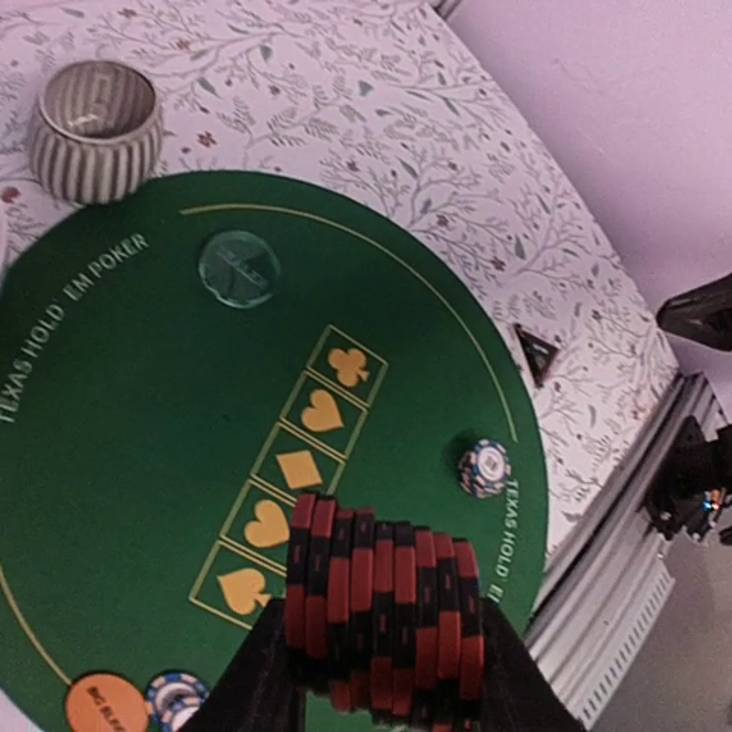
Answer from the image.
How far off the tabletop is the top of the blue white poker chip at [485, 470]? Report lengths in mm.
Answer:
25
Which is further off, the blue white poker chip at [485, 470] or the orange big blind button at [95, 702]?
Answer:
blue white poker chip
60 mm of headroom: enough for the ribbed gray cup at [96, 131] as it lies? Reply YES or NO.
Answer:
NO
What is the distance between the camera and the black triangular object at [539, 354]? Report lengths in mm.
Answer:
510
